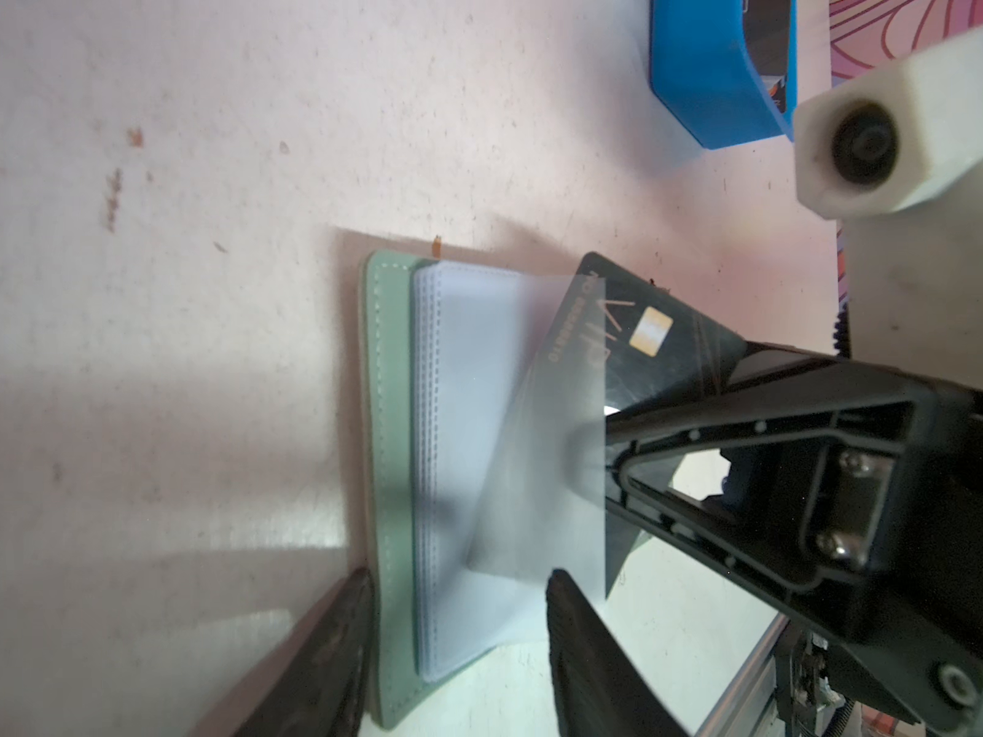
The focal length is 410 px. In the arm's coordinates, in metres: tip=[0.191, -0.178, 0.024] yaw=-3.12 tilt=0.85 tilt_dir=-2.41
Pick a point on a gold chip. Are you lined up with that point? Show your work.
Gold chip: pixel (652, 332)
Spot straight below the gripper: (434, 588)
Offset right in the image ≈ 0.052 m
Offset up in the image ≈ 0.060 m
Image right, in the arm's axes = (cos(yaw), sin(yaw)) = (cos(-3.12), sin(-3.12)) = (-1.000, -0.022)
Image up, in the arm's axes = (-sin(yaw), cos(yaw)) = (0.022, -1.000)
Move = offset right * image right + offset up * image up = 0.052 * (-1.000, -0.022) + 0.060 * (0.022, -1.000) = (-0.051, -0.061) m
Goal = tip + move = (0.191, -0.178) + (-0.051, -0.061) = (0.140, -0.239) m
Length of the move = sqrt((-0.051)^2 + (-0.061)^2) = 0.080 m
Lined up (within 0.02 m)? 0.080 >= 0.02, so no
